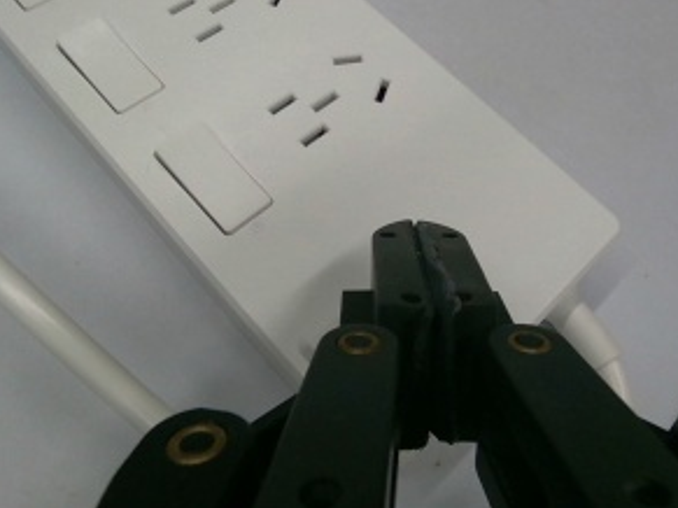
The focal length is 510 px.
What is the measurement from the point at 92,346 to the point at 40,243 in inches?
2.14

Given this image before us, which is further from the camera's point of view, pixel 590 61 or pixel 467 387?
pixel 590 61

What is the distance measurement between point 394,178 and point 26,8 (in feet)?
0.36

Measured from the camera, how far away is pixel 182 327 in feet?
0.44

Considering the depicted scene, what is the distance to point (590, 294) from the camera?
13.9 centimetres

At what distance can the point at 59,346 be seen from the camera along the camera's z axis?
10.3cm

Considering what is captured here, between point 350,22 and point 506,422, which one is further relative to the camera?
point 350,22

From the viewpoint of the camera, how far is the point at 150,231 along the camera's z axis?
5.70 inches

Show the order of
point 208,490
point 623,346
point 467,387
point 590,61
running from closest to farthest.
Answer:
1. point 208,490
2. point 467,387
3. point 623,346
4. point 590,61

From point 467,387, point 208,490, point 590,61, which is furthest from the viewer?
point 590,61

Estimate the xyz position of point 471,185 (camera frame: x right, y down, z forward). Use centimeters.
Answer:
(3.3, -1.7, 12.3)

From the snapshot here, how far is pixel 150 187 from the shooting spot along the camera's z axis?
122mm

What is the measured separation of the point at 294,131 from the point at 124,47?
52 mm

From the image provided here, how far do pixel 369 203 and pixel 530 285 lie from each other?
0.04 metres

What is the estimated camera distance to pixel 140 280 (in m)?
0.14

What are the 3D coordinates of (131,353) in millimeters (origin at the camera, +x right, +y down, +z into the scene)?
(-52, 25, 132)

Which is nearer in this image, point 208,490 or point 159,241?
point 208,490

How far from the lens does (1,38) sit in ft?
0.46

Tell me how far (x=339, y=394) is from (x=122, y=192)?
0.11 m

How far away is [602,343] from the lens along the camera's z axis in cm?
12.4

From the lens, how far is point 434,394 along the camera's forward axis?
8.2cm

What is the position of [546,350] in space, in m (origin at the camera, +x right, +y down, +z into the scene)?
(0.030, 0.014, 0.070)

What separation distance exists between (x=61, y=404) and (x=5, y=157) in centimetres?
7.5
